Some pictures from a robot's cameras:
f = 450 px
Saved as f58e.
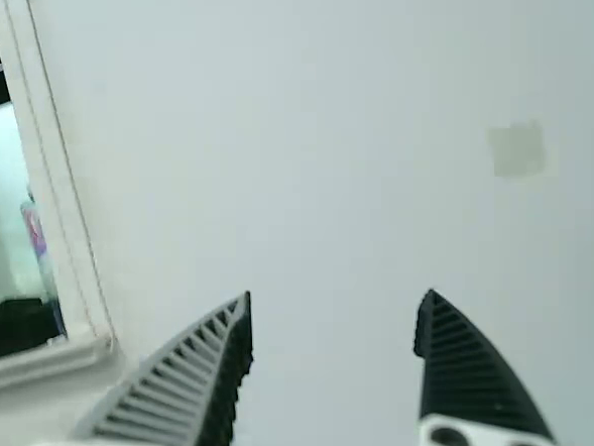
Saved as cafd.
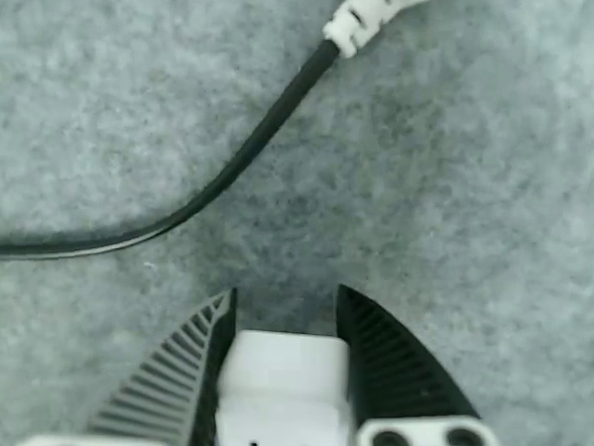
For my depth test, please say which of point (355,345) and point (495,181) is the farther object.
point (495,181)

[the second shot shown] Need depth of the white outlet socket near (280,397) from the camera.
92 mm

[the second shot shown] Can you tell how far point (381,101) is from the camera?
120 mm

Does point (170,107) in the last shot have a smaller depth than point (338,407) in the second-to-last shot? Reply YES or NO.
YES

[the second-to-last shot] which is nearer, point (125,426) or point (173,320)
point (125,426)

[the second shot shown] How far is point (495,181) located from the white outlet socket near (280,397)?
85 mm

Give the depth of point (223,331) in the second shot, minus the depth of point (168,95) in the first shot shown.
-525 mm

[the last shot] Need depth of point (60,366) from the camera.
124 mm

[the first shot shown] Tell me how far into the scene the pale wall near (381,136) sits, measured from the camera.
581 mm

